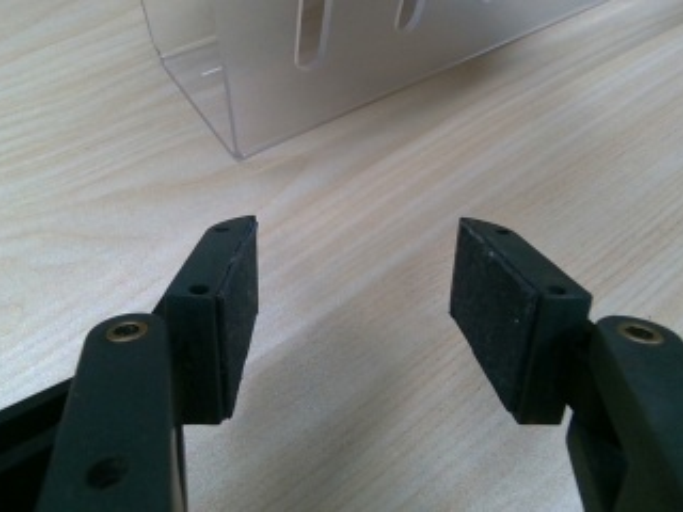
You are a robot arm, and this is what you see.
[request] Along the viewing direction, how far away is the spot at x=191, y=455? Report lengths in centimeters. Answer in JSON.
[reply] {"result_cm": 10.9}
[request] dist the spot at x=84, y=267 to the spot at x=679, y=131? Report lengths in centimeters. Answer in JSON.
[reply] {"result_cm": 22.5}
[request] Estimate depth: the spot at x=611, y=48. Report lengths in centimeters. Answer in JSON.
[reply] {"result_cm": 21.7}
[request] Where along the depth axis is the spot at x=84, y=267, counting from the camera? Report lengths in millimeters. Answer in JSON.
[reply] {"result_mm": 133}
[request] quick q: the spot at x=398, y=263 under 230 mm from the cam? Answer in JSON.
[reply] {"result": true}
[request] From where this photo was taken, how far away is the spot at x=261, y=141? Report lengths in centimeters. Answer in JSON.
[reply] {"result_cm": 15.8}
